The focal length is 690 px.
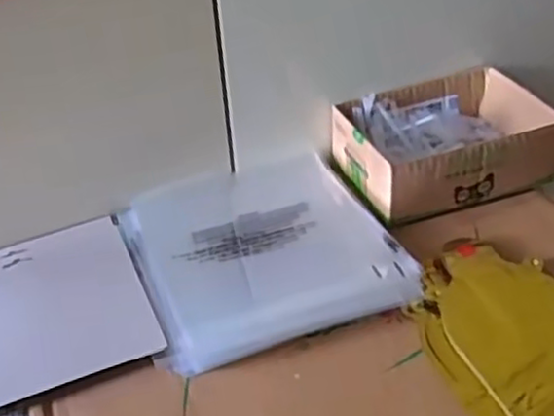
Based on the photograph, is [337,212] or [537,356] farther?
[337,212]

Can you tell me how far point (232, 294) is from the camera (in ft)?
1.95

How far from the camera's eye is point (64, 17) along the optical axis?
688mm

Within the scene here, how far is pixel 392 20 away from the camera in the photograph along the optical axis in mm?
774

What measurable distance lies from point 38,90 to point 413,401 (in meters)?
0.46

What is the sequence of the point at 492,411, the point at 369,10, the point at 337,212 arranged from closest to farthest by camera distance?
the point at 492,411
the point at 337,212
the point at 369,10

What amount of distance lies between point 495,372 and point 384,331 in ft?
0.29

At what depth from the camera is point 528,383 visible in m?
0.52

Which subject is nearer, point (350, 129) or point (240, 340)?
point (240, 340)

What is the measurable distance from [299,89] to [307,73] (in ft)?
0.06

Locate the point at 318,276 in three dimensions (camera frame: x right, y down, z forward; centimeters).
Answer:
(3.6, 5.8, 60.1)

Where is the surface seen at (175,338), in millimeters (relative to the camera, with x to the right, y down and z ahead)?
(-82, 105, 558)

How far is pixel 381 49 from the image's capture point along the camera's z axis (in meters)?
0.78

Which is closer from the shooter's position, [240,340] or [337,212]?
[240,340]

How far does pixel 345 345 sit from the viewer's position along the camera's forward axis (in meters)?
0.56

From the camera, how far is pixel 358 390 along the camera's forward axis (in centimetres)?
52.7

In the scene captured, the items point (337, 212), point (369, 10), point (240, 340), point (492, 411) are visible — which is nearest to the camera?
point (492, 411)

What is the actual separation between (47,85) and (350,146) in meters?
0.31

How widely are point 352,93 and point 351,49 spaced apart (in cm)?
4.9

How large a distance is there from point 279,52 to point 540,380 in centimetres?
44.1

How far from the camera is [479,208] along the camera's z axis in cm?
68.8

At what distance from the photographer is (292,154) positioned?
74.9cm

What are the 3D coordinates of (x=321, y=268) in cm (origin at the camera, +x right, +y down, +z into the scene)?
(3.8, 5.2, 60.6)
